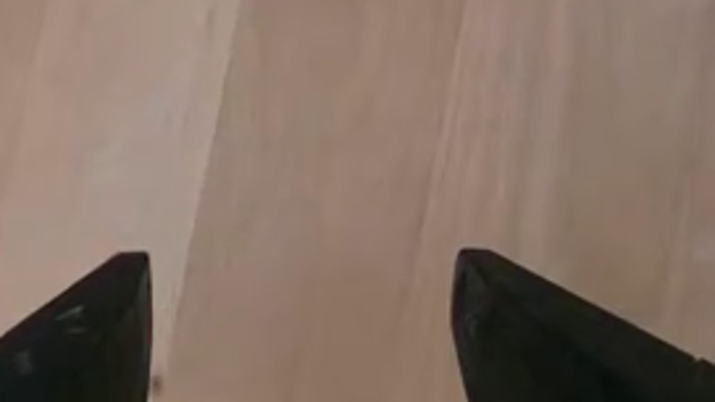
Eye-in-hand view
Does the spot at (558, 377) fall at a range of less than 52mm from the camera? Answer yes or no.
No.
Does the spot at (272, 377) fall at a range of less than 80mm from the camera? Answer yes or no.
No.
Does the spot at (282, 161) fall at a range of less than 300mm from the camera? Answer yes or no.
Yes.
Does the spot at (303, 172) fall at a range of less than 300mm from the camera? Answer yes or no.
Yes.
